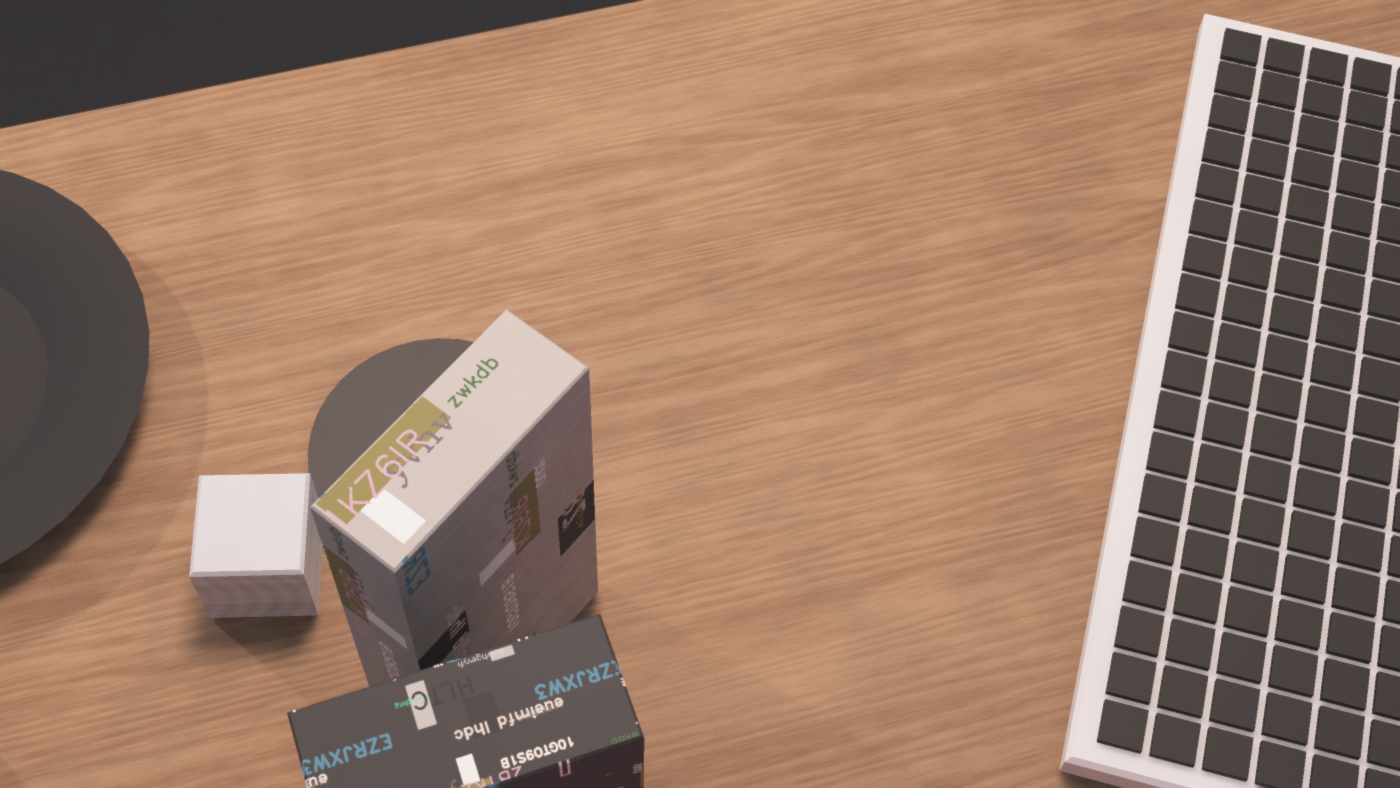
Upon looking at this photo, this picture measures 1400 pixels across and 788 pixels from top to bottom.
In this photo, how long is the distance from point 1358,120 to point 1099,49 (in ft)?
0.38

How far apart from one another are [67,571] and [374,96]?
0.806 ft

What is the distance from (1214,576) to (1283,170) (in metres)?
0.19

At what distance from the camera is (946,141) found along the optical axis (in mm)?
852

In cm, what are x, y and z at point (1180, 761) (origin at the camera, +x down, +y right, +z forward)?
(13.1, 17.1, 70.1)

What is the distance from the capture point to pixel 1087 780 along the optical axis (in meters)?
0.71

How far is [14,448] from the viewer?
0.76 metres

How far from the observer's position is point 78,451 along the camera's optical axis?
0.75 metres

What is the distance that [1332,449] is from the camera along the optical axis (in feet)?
2.51

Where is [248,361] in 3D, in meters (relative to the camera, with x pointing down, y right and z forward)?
(-0.013, -0.181, 0.788)

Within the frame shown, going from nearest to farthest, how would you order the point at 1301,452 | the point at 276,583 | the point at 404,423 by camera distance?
the point at 404,423
the point at 276,583
the point at 1301,452

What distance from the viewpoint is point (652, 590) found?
0.74m

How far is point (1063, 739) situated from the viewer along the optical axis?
2.366ft

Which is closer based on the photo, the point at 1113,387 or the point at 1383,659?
the point at 1383,659

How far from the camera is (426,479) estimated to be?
1.886 ft

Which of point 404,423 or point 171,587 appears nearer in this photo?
point 404,423

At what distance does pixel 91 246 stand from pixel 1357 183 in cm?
52.3
